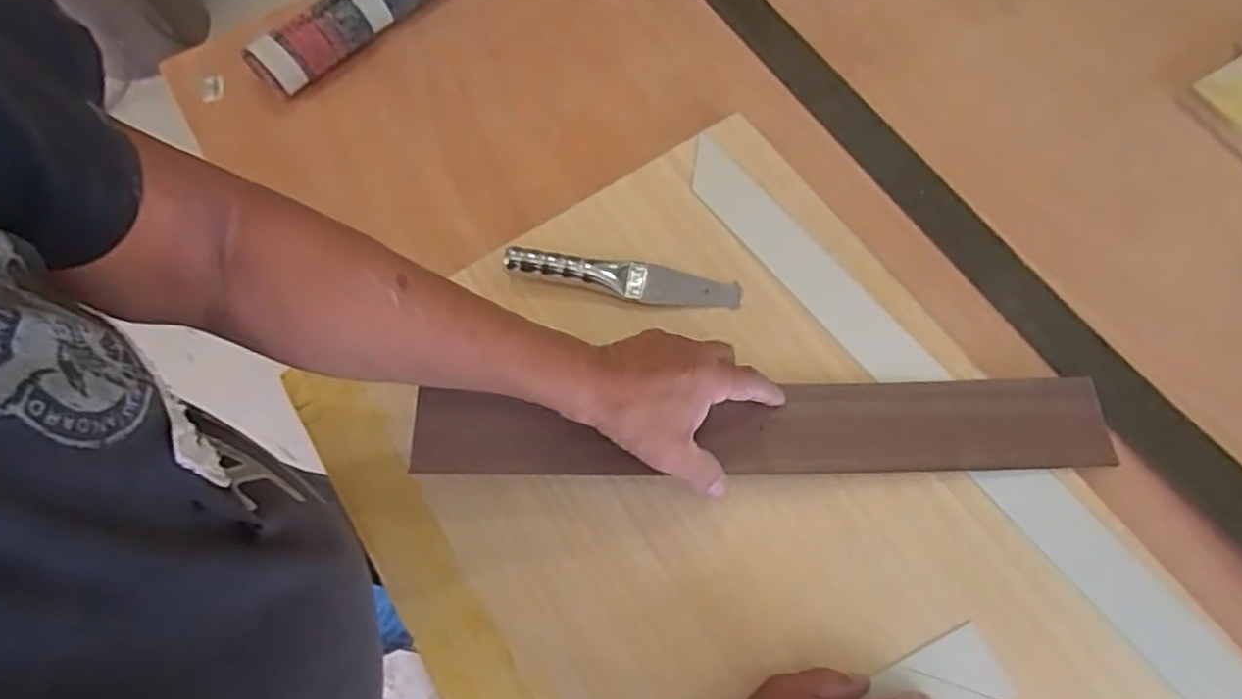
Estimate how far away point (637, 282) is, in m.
0.560
